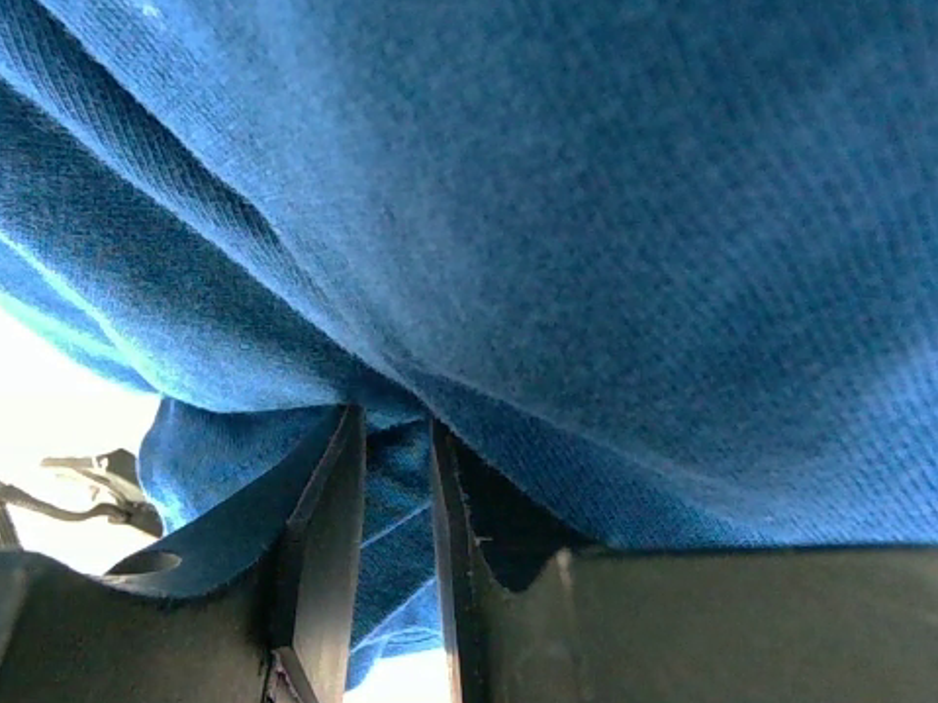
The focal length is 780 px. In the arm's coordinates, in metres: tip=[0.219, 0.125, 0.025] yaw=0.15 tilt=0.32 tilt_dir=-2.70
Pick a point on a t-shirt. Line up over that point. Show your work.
T-shirt: at (578, 130)
Going straight down, the gripper lands at: (397, 411)
Gap right in the image ≈ 0.024 m
Gap up in the image ≈ 0.094 m
Image right, in the arm's axes = (cos(yaw), sin(yaw)) = (cos(0.15), sin(0.15)) = (0.989, 0.149)
Image up, in the arm's axes = (-sin(yaw), cos(yaw)) = (-0.149, 0.989)
Move = gap right × image right + gap up × image up = 0.024 × (0.989, 0.149) + 0.094 × (-0.149, 0.989) = (0.010, 0.097) m
Target = tip + move = (0.219, 0.125) + (0.010, 0.097) = (0.229, 0.222) m
Distance to move = √(0.010² + 0.097²) = 0.098 m
Lined up to begin with (within 0.02 m)? 0.098 ≥ 0.02, so no
